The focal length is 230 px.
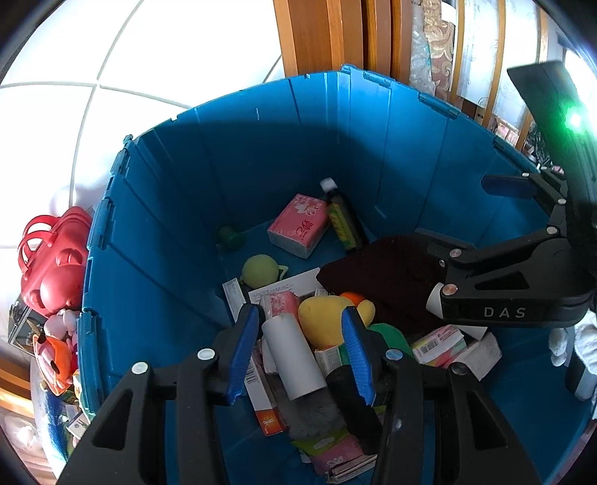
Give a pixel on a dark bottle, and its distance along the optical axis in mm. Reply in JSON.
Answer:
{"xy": [343, 220], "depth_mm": 406}

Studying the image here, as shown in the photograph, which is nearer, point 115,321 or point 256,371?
point 115,321

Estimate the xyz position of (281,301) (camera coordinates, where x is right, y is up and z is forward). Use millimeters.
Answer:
(-22, -68, 314)

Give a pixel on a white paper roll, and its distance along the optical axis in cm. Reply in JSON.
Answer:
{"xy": [293, 358], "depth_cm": 23.0}

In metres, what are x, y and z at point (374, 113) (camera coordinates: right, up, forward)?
(0.121, 0.219, 0.299)

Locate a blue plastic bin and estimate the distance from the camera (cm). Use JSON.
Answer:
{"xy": [261, 141], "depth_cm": 36.6}

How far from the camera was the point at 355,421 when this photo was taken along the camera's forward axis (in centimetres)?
21.6

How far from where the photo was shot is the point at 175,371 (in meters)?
0.064

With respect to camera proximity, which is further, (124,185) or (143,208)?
(143,208)

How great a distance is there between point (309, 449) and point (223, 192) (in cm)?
44.2

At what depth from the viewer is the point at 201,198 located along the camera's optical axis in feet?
1.297

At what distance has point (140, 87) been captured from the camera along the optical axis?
1.016 feet

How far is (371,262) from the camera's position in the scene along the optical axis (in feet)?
1.071

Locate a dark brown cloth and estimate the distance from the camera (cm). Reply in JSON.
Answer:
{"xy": [384, 283], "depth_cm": 30.2}

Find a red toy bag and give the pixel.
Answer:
[52,261]

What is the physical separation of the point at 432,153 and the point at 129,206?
362 millimetres

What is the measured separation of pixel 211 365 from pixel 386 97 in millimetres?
365

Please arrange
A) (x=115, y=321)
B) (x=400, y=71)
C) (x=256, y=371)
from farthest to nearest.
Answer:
(x=400, y=71) → (x=256, y=371) → (x=115, y=321)

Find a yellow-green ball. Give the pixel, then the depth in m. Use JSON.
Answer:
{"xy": [259, 269], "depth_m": 0.395}

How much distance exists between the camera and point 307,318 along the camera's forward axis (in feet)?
0.945

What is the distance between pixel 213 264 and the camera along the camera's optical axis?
1.333 ft

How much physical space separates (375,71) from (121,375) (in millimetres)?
804

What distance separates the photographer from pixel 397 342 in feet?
0.844
